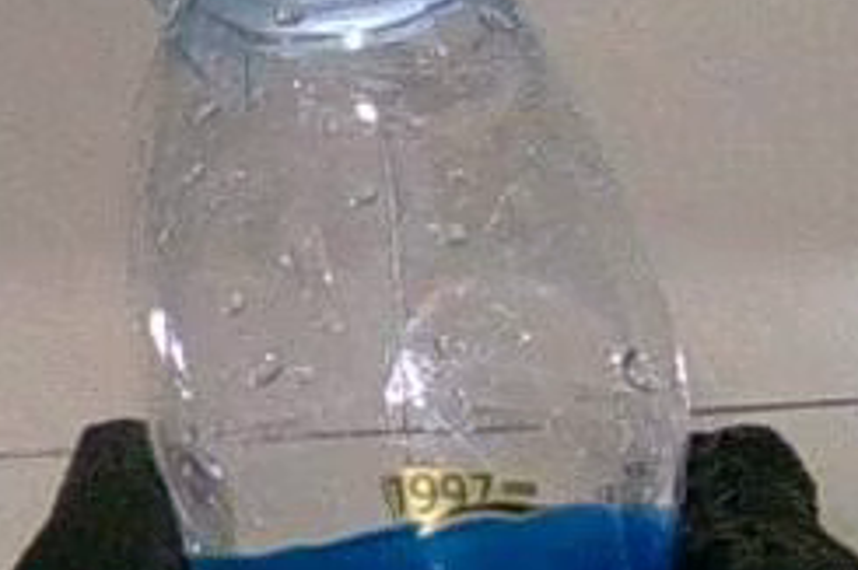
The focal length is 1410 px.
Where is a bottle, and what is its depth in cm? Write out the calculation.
Pixel: (418, 389)
Edge pixels: (162, 468), (676, 451)
Apparent size = √((676 − 162)² + (468 − 451)²) = 514 px
Physical size ≈ 3.2 cm
Depth = focal length × physical size ÷ apparent size = 1410 × 3.2 ÷ 514 = 8.8 cm
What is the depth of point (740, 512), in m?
0.084
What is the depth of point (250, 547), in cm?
8.0
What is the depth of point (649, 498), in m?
0.083
